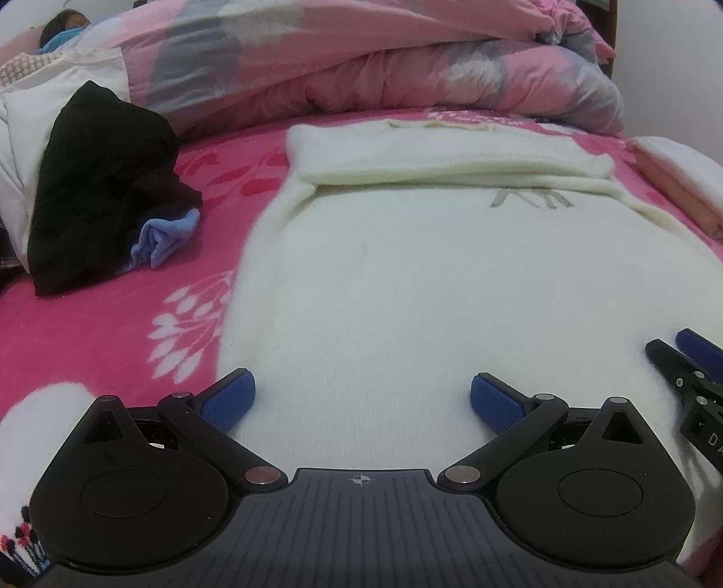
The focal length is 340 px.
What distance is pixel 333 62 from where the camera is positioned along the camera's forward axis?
48.0 cm

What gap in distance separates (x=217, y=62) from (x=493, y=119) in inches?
19.88

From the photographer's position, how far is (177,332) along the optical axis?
0.578 feet

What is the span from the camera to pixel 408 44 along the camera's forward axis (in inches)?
19.04

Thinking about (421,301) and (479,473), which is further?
(421,301)

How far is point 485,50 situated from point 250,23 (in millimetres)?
457

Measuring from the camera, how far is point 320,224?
253 mm

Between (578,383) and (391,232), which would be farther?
(391,232)

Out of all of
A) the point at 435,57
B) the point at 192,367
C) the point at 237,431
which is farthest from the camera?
the point at 435,57

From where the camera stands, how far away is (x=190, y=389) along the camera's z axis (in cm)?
14.7

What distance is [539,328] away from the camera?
163mm

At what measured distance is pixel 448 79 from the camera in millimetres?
526

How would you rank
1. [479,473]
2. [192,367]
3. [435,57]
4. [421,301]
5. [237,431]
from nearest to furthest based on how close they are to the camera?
1. [479,473]
2. [237,431]
3. [192,367]
4. [421,301]
5. [435,57]

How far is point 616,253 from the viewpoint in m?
0.21

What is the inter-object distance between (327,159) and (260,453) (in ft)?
0.90

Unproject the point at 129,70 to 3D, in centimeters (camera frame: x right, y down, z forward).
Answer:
(-36.1, -35.0, 33.7)

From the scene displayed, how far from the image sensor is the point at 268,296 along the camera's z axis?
184 millimetres

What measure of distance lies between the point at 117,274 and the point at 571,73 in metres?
0.89

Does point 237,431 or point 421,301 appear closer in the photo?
point 237,431

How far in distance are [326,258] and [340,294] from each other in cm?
3.7

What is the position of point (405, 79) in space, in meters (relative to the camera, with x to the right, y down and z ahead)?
(0.078, -0.403, 0.527)

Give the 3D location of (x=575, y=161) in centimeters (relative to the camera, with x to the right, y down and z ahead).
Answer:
(26.0, -16.6, 32.8)

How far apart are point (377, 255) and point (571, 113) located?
2.402ft
